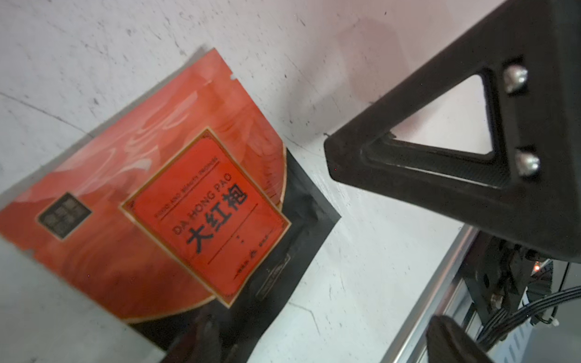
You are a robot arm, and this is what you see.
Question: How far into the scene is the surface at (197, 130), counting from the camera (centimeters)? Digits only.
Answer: 11.3

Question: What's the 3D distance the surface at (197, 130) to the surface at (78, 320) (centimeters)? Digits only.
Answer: 6.4

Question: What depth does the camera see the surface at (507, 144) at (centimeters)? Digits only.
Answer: 8.3

